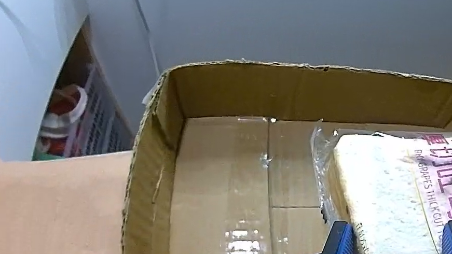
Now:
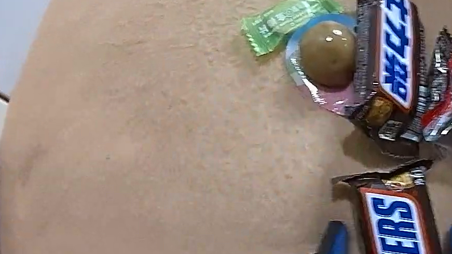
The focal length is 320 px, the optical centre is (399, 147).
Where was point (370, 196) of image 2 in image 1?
out of view
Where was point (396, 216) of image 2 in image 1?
out of view
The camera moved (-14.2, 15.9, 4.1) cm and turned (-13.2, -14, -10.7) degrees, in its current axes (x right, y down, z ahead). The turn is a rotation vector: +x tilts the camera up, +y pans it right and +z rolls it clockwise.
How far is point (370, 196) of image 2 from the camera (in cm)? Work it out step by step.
Match in image 1: out of view, so can't triangulate
Depth by eye: about 10.6 cm
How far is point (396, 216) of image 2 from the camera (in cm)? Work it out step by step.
Match in image 1: out of view, so can't triangulate
Depth by eye: about 10.5 cm
